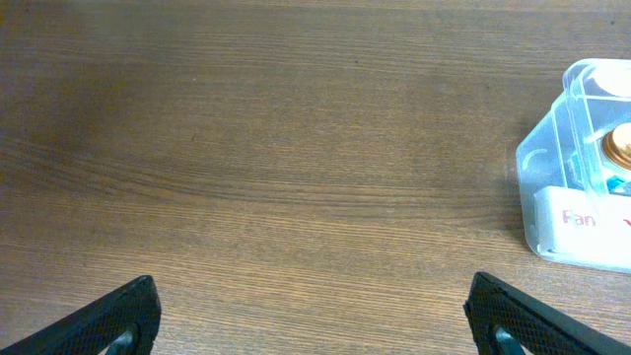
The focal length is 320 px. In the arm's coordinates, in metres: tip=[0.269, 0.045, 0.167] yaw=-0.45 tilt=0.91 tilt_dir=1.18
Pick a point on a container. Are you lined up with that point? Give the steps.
Container: pixel (564, 223)
Where the gripper would land if lowered straight down: (330, 317)
Gap right in the image ~ 0.185 m
Gap up in the image ~ 0.066 m
Image right, in the arm's axes = (cos(yaw), sin(yaw)) = (cos(-0.45), sin(-0.45)) = (0.900, -0.435)
Image up, in the arm's axes = (-sin(yaw), cos(yaw)) = (0.435, 0.900)
Move = gap right * image right + gap up * image up = 0.185 * (0.900, -0.435) + 0.066 * (0.435, 0.900) = (0.195, -0.021) m
Target = tip + move = (0.269, 0.045) + (0.195, -0.021) = (0.464, 0.024) m
Length of the move = sqrt(0.195**2 + (-0.021)**2) = 0.196 m
Lined up (within 0.02 m)? 0.196 >= 0.02, so no
